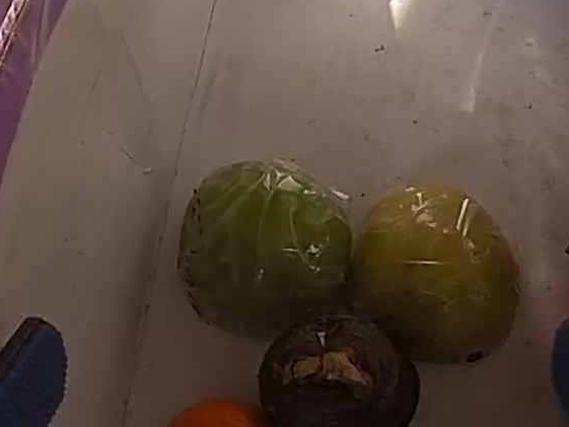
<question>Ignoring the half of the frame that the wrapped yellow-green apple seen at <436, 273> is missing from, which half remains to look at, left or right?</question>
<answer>Right.</answer>
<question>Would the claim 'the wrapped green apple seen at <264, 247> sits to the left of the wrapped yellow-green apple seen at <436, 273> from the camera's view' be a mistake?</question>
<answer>No.</answer>
